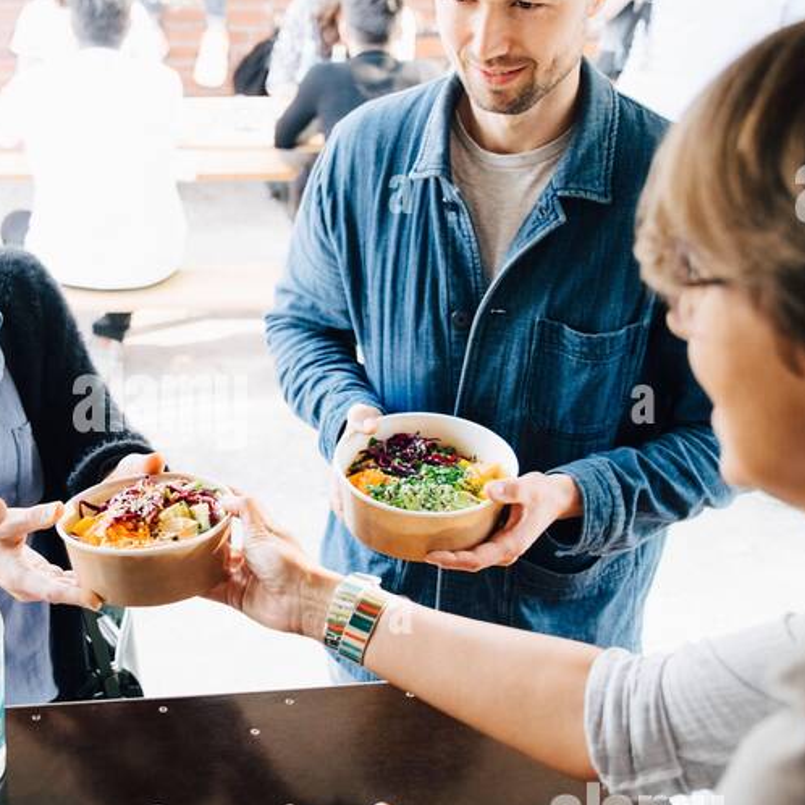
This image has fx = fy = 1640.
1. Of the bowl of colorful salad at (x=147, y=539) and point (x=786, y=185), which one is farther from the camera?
The bowl of colorful salad at (x=147, y=539).
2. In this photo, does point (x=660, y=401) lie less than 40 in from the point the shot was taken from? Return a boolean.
False
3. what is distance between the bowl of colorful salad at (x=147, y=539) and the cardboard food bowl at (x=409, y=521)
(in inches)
9.1 in.
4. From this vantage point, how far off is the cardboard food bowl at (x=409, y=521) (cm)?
144.9 cm.
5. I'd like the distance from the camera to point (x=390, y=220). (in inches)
68.0 in.
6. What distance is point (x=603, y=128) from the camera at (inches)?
65.0 in.
